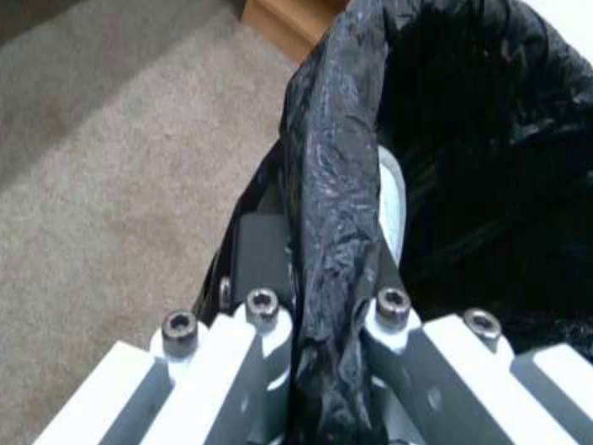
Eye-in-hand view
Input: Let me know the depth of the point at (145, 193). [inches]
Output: It's roughly 22.4 in from the lens.
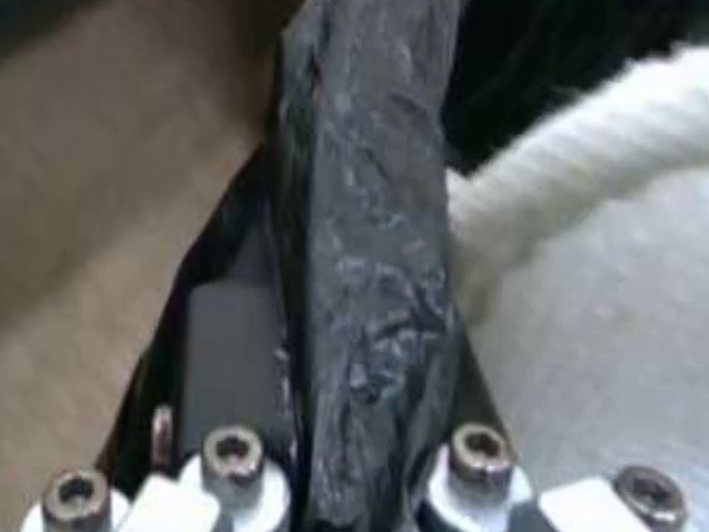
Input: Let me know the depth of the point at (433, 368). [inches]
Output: It's roughly 4.1 in from the lens.
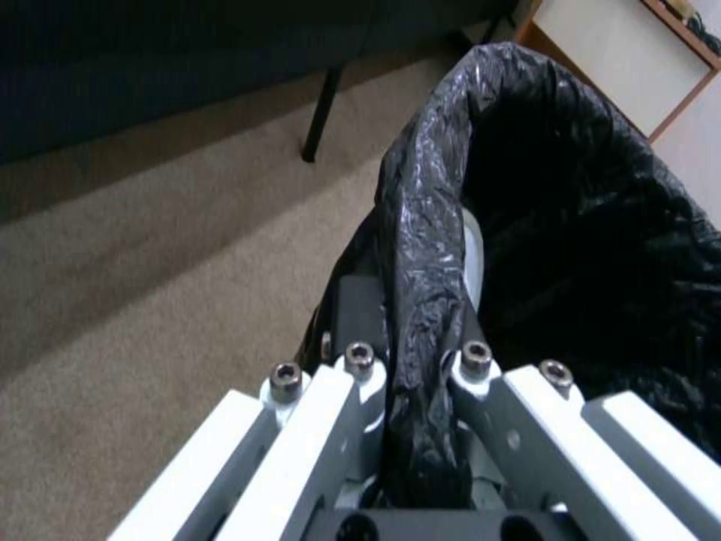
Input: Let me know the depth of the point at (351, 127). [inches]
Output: It's roughly 32.8 in from the lens.
